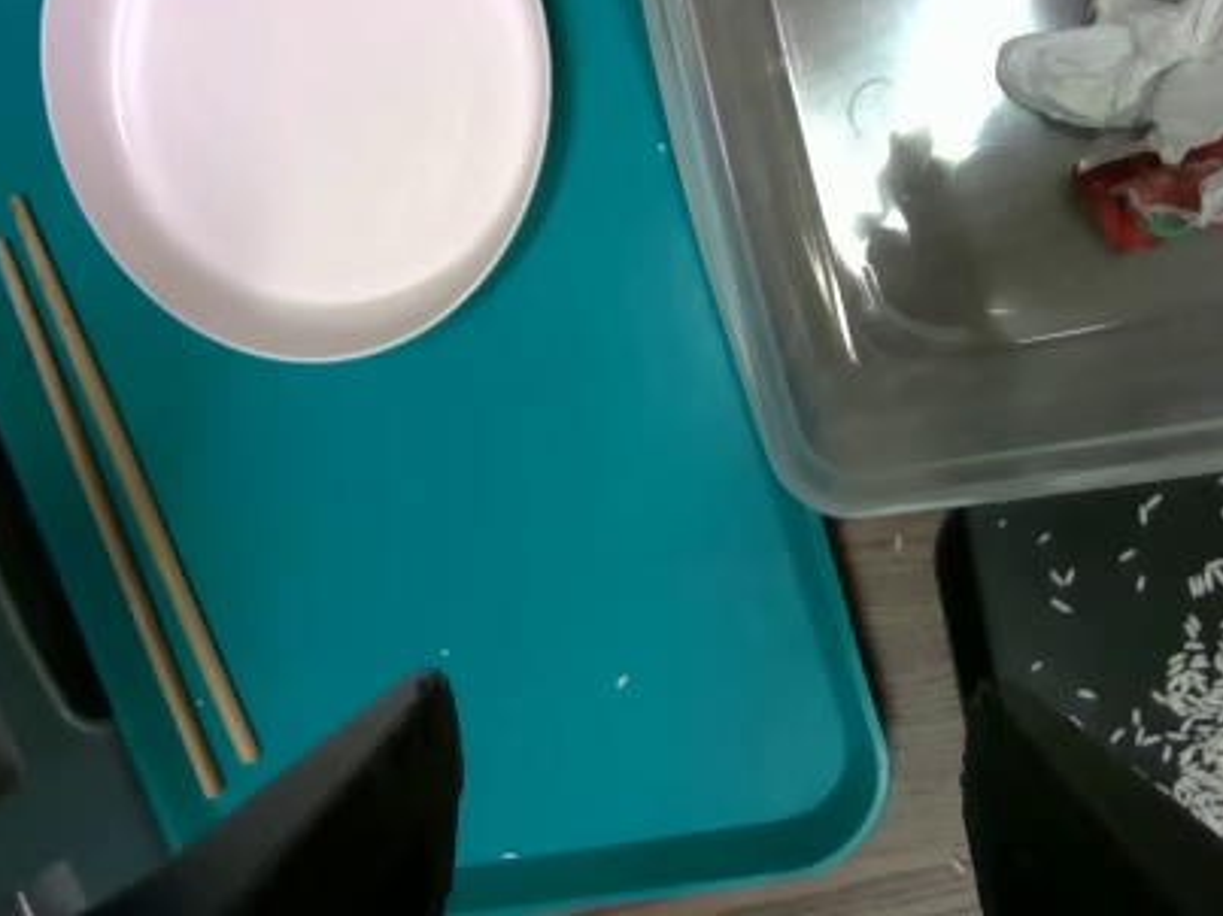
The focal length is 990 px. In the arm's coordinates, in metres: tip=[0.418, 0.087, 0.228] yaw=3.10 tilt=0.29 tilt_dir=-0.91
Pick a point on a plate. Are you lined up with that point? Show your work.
Plate: pixel (301, 77)
Going straight down, the gripper lands at: (847, 332)
Gap right in the image ≈ -0.187 m
Gap up in the image ≈ 0.080 m
Image right, in the arm's axes = (cos(yaw), sin(yaw)) = (cos(3.10), sin(3.10)) = (-0.999, 0.042)
Image up, in the arm's axes = (-sin(yaw), cos(yaw)) = (-0.042, -0.999)
Move = gap right × image right + gap up × image up = -0.187 × (-0.999, 0.042) + 0.080 × (-0.042, -0.999) = (0.183, -0.088) m
Goal = tip + move = (0.418, 0.087) + (0.183, -0.088) = (0.601, -0.001) m
Length of the move = √(0.183² + (-0.088)²) = 0.203 m
Lined up (within 0.02 m)? 0.203 ≥ 0.02, so no
